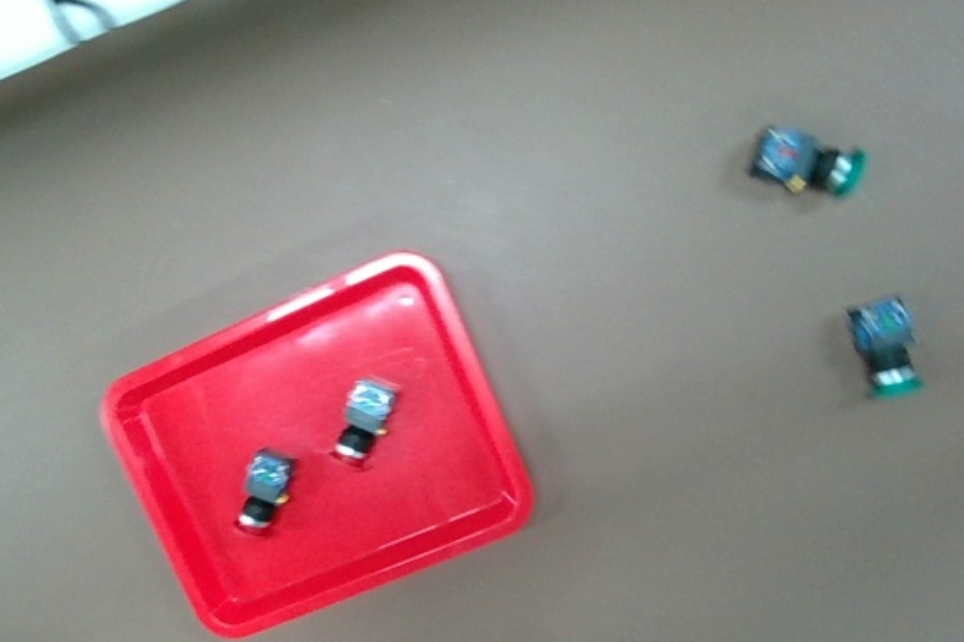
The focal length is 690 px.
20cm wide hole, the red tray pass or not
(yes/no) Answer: No
